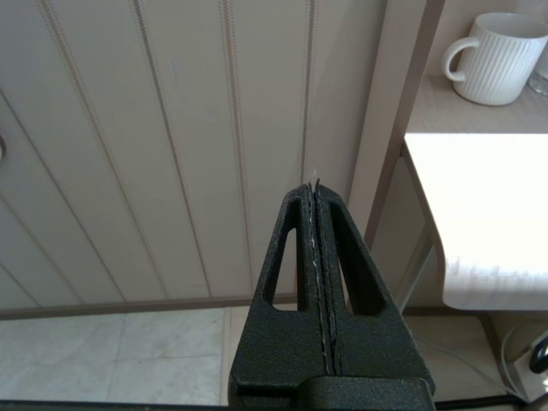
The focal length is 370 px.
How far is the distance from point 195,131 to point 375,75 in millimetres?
323

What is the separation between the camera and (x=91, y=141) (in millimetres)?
683

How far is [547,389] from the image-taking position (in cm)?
94.4

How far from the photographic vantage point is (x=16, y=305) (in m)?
1.069

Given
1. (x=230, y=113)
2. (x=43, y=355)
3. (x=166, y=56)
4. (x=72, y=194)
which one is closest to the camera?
(x=166, y=56)

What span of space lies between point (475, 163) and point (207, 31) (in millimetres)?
414

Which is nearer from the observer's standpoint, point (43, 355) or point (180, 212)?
point (180, 212)

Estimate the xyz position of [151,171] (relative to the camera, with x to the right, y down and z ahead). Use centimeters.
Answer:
(-23.9, -6.6, 73.7)

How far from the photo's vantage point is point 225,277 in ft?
3.328

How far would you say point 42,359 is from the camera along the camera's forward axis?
1027 mm

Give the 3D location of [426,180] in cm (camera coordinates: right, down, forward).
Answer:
(17.2, -2.8, 41.7)

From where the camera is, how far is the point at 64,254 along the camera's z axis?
910mm

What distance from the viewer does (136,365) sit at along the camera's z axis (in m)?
0.999

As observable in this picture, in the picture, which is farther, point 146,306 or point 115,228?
point 146,306

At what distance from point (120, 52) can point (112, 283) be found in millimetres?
655

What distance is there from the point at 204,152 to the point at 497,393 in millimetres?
956

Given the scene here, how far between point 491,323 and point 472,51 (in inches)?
34.70

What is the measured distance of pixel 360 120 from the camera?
2.182 feet

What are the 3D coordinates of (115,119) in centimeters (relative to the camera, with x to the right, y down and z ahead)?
(-27.5, -14.9, 65.4)

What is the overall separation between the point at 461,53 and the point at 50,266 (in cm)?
100.5

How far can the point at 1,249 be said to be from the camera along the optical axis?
0.894 meters

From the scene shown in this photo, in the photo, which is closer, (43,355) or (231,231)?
(231,231)

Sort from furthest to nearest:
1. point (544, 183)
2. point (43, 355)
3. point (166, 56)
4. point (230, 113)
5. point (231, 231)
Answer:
point (43, 355) → point (231, 231) → point (230, 113) → point (166, 56) → point (544, 183)
